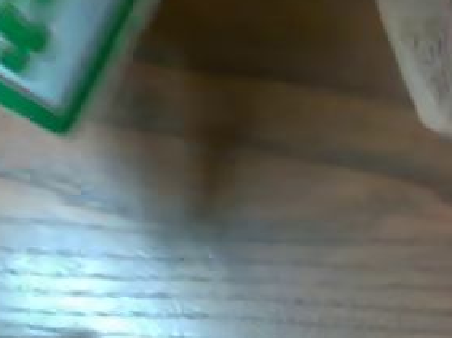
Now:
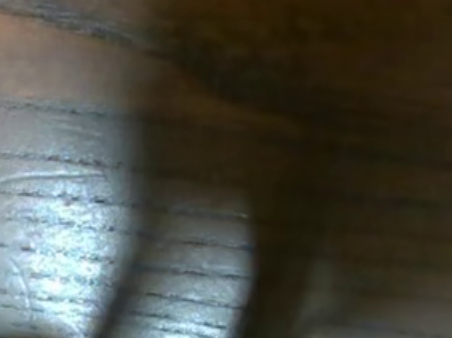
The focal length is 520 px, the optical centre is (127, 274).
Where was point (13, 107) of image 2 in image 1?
out of view
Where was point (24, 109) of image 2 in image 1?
out of view
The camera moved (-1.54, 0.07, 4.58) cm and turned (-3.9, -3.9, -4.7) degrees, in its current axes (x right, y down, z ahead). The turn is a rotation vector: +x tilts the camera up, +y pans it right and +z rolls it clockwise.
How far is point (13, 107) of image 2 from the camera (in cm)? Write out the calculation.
Same point in image 1: out of view, so can't triangulate
Depth by eye ≈ 8.1 cm
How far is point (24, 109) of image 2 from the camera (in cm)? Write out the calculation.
Same point in image 1: out of view, so can't triangulate
Depth by eye ≈ 8.1 cm
